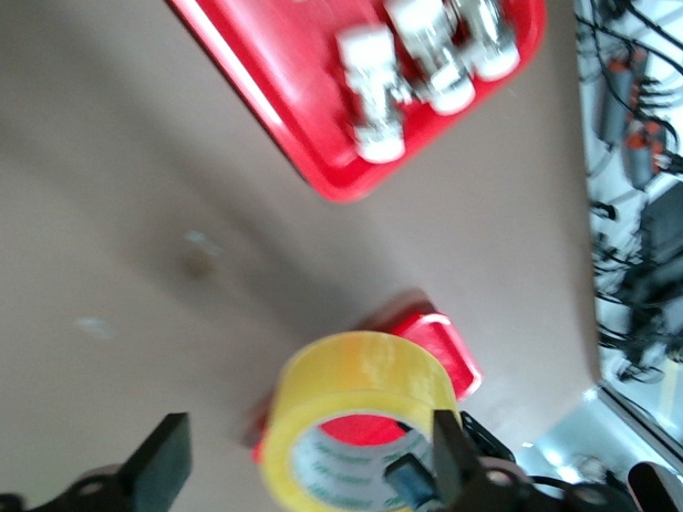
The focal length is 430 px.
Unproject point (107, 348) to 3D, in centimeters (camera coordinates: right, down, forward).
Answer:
(-23.3, 9.3, 42.4)

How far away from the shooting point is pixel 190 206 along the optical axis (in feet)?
1.237

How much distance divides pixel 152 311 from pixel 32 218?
0.442 ft

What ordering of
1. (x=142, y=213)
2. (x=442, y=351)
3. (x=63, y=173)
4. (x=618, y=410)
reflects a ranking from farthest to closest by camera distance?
(x=618, y=410) > (x=442, y=351) > (x=142, y=213) > (x=63, y=173)

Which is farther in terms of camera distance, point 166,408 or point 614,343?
point 614,343

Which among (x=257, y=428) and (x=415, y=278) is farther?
(x=257, y=428)

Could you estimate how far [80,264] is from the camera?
1.200 ft

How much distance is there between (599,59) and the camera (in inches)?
18.98

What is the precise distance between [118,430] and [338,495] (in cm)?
33.3

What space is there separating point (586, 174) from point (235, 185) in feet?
1.565

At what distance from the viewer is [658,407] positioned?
1.030 meters

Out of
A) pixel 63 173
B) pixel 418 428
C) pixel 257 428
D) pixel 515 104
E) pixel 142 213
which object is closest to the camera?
pixel 418 428

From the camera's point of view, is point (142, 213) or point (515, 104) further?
point (515, 104)

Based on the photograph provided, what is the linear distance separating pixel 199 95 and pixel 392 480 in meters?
0.310

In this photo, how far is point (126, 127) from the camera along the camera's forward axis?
32.3 cm

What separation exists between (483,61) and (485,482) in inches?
14.01

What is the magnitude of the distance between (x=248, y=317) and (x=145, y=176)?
19.4 cm

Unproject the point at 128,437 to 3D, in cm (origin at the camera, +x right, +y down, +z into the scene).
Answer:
(-25.3, 21.6, 50.3)

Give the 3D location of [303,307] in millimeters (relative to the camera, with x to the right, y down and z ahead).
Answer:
(-44, 61, 503)

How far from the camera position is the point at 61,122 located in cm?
30.3

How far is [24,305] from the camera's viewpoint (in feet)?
1.199

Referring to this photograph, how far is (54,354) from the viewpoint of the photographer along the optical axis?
403mm

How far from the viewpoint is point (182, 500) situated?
62.0 cm
